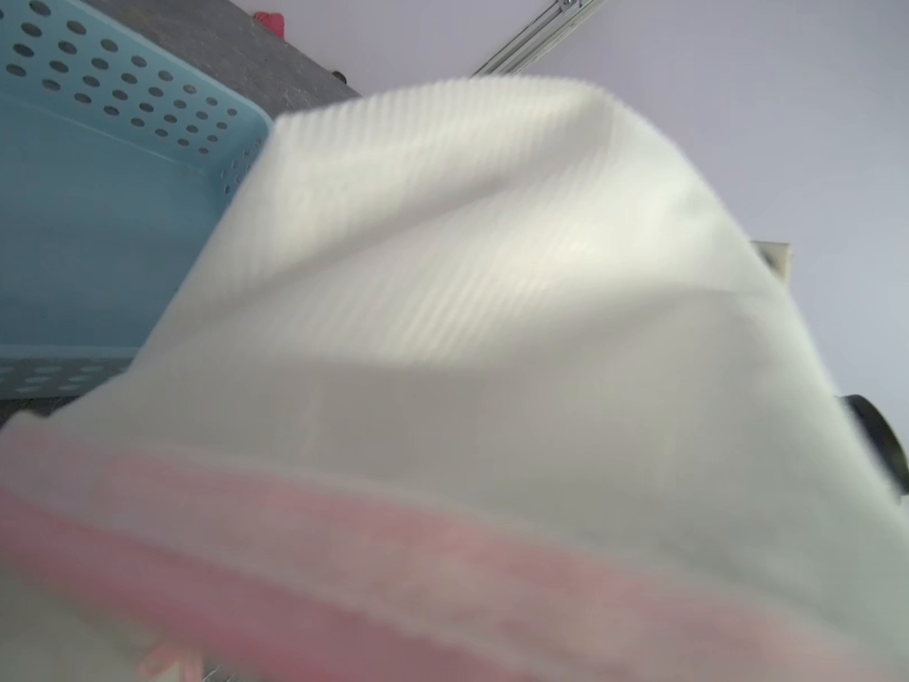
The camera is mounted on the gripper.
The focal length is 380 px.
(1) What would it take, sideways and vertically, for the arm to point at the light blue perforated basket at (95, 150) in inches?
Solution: Left 11.0 in / up 3.0 in
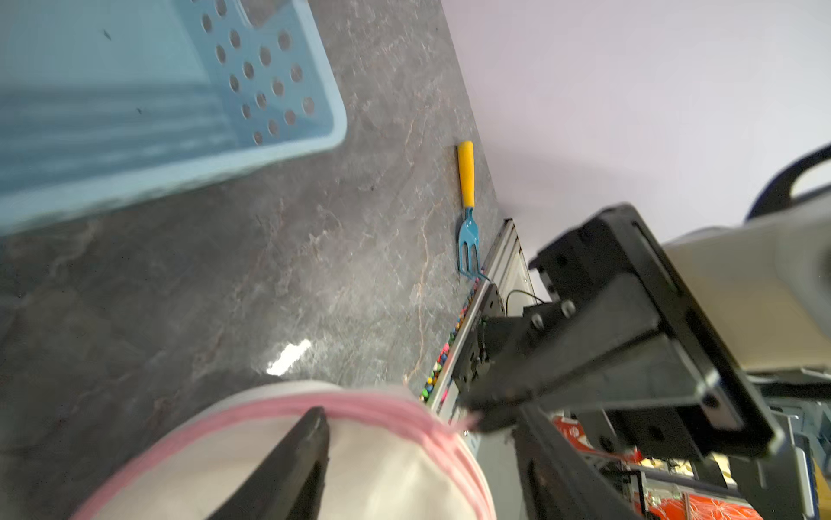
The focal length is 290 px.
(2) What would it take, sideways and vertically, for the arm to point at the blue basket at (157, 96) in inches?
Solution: Left 5.5 in / up 3.5 in
